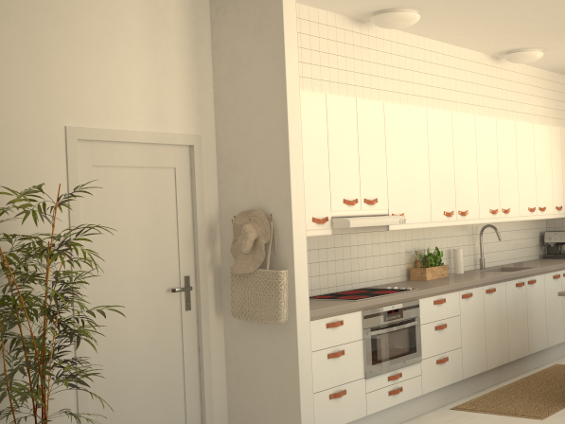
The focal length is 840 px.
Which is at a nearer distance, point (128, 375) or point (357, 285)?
point (128, 375)

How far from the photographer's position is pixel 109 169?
4794 millimetres

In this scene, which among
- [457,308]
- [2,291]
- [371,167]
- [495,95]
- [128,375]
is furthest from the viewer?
[495,95]

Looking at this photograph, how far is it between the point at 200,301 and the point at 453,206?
2634 mm

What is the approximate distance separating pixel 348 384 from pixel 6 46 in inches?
112

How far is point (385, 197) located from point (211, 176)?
147 cm

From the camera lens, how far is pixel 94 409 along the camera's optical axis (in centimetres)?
465

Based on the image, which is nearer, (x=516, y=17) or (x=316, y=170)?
(x=316, y=170)

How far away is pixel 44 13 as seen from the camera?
4484 mm

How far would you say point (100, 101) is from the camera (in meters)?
4.73

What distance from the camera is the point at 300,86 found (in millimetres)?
5493

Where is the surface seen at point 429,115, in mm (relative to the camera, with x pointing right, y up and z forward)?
(1177, 772, 6665)

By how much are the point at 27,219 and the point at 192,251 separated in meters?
1.14

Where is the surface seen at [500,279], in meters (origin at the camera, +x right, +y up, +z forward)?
(1.83, -0.57, 6.94)

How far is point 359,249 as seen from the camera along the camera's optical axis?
21.2ft

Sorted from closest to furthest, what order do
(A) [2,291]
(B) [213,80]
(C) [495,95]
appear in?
(A) [2,291] < (B) [213,80] < (C) [495,95]

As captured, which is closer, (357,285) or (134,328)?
(134,328)

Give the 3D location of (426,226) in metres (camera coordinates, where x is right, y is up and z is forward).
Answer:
(1.14, -0.12, 6.58)

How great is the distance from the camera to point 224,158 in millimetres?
5309

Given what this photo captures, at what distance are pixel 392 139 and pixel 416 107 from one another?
0.46 metres

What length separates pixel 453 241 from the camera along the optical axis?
7535 millimetres

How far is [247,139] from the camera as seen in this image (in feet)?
17.0

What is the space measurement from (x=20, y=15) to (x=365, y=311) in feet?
9.00
